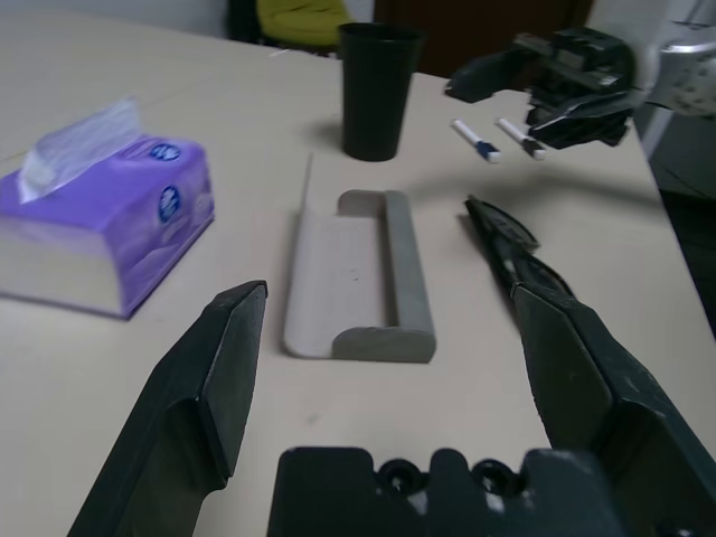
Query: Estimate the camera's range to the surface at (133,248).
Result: 9.8 inches.
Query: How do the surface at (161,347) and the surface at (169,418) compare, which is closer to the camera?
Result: The surface at (169,418).
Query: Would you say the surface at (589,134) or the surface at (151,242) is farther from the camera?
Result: The surface at (589,134).
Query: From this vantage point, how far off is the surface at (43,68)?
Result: 24.4 inches.
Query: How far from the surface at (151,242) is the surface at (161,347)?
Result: 2.5 inches.
